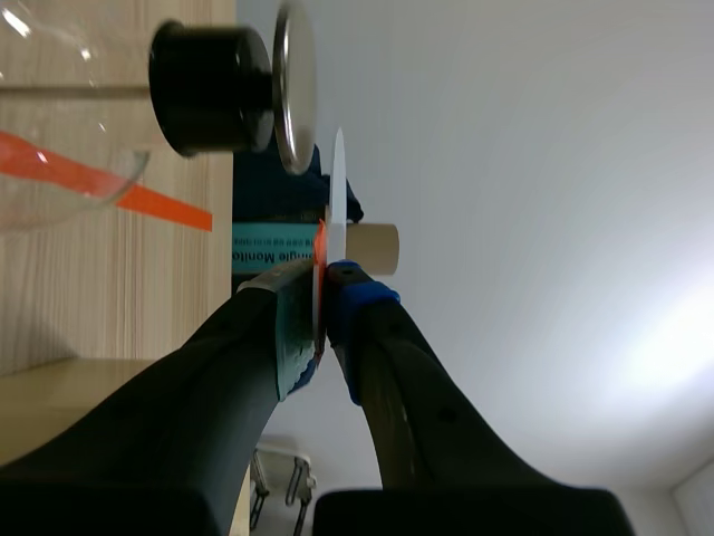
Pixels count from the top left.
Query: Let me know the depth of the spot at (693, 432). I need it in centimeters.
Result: ~183.3 centimeters
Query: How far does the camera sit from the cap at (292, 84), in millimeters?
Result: ~118 millimeters
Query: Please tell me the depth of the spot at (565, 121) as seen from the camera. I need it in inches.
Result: ~35.3 inches
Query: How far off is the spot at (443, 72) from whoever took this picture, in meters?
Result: ~0.827 meters
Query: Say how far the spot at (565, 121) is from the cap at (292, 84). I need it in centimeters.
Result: ~92.7 centimeters
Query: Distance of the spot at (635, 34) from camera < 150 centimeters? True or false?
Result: true
